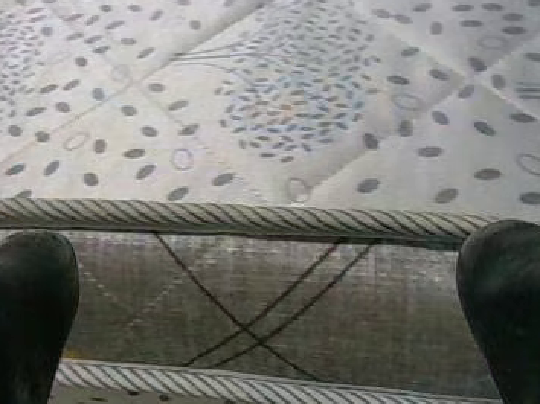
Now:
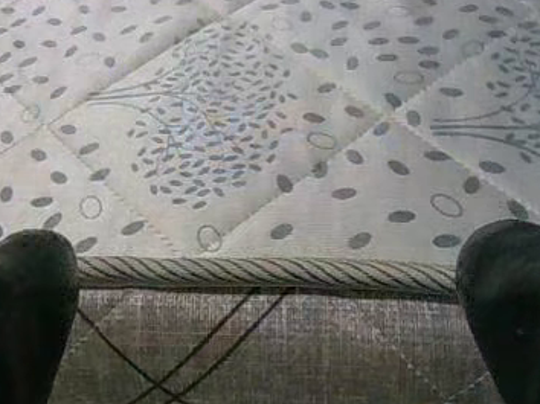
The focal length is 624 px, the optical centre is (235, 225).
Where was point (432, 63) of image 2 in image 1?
[517, 29]
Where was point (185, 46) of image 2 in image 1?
[268, 11]
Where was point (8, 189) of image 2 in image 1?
[101, 142]
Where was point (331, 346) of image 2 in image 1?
[417, 295]
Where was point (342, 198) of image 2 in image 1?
[428, 156]
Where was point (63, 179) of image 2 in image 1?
[153, 133]
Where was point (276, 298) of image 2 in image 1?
[364, 247]
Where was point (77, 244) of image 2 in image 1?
[169, 194]
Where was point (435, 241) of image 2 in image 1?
[522, 198]
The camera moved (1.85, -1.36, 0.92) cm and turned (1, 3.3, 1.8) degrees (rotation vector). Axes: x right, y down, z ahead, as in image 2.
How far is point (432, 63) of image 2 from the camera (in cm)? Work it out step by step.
In image 1: (517, 29)
Lens distortion: small
Corrected for the turn = (517, 29) rotated by (-1, -3.3, -1.8) degrees = (468, 37)
Parallax in x = 468 - 432 = 36 px
Pixels from centre = 468 - 235 = 233 px
Depth = (focal length * move right - pixels from centre * move ahead) / parallax = (624 * 1.85 - 233 * 0.92) / 36 = (1154.4 - 214.36) / 36 = 940.04 / 36 = 26.1 cm
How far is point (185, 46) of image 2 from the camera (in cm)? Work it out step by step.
In image 1: (268, 11)
Lens distortion: small
Corrected for the turn = (268, 11) rotated by (-1, -3.3, -1.8) degrees = (225, 23)
Parallax in x = 225 - 185 = 40 px
Pixels from centre = 225 - 235 = -10 px
Depth = (focal length * move right - pixels from centre * move ahead) / parallax = (624 * 1.85 - (-10) * 0.92) / 40 = (1154.4 - (-9.2)) / 40 = 1163.6 / 40 = 29.1 cm
